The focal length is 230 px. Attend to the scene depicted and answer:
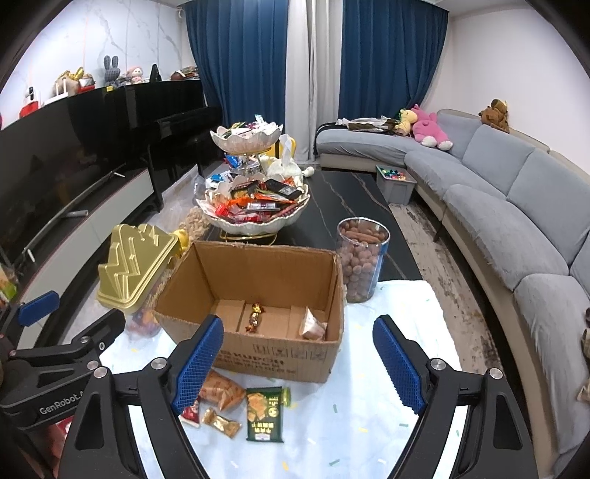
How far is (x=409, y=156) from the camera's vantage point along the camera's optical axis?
5.006ft

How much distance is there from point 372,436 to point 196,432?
0.264 m

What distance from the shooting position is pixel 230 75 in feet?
6.074

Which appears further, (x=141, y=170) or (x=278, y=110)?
(x=278, y=110)

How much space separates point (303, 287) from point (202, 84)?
2.849 metres

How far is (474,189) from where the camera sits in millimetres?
951

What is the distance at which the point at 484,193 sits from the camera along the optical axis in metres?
0.921

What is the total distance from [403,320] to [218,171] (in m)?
2.322

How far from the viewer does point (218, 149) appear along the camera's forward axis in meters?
2.207

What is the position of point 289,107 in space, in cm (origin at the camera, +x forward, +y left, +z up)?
(210.3, 10.0, 158.3)

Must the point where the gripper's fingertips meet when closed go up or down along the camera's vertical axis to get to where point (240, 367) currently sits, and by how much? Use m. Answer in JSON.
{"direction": "down", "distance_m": 0.132}

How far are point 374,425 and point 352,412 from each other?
4.2 centimetres

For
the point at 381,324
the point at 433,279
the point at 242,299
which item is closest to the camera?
the point at 381,324

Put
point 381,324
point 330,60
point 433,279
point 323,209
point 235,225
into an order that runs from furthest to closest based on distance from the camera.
point 330,60 → point 433,279 → point 323,209 → point 235,225 → point 381,324

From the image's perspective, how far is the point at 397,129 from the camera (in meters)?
1.897

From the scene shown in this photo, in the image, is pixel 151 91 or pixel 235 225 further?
pixel 151 91

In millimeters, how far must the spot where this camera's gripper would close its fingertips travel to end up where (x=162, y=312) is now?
229

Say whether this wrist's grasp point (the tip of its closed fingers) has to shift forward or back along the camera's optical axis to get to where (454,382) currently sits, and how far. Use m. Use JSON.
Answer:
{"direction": "back", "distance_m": 0.071}

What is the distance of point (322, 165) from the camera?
72.40 inches

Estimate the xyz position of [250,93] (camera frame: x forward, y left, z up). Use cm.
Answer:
(199.9, 52.1, 176.0)

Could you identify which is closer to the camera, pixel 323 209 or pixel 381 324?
pixel 381 324

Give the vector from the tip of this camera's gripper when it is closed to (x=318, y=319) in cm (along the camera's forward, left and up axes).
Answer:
(27.1, -3.4, -8.3)

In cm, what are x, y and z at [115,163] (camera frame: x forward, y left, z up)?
(124.1, 143.0, 70.6)

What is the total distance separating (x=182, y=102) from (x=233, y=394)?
8.604ft

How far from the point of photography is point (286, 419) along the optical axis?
270mm

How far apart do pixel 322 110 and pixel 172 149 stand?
1650 mm

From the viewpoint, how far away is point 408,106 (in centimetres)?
199.5
